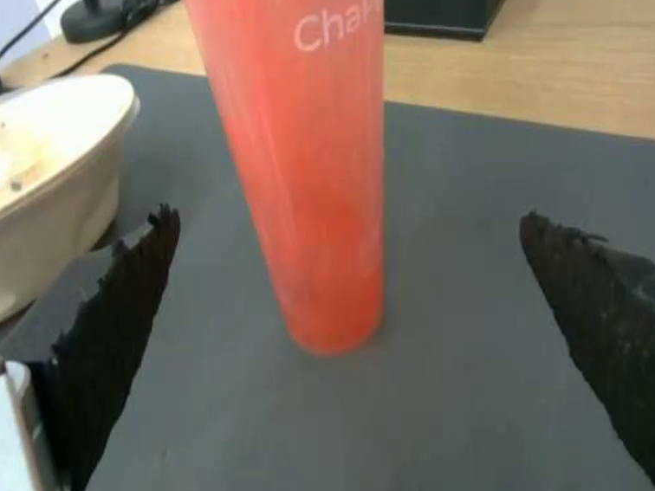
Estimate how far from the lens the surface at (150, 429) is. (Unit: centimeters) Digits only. 20.1
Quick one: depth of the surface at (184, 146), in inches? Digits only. 13.4
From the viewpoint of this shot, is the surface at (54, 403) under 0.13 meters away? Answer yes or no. Yes
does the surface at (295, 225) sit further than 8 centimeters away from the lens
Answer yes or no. Yes
